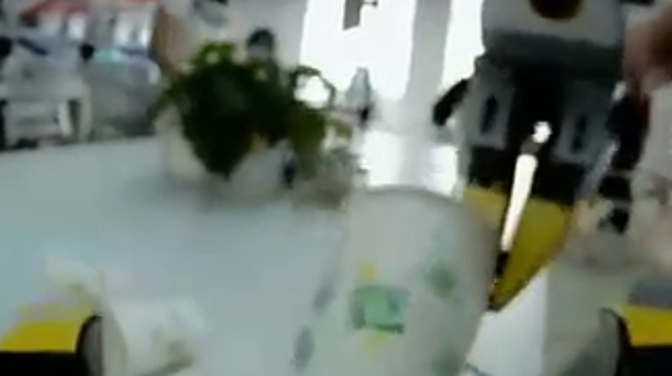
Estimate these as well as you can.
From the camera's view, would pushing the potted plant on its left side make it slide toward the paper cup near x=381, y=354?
Yes.

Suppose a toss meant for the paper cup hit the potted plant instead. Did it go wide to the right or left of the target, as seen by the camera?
Left.

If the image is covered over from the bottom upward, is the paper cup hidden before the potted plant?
Yes.

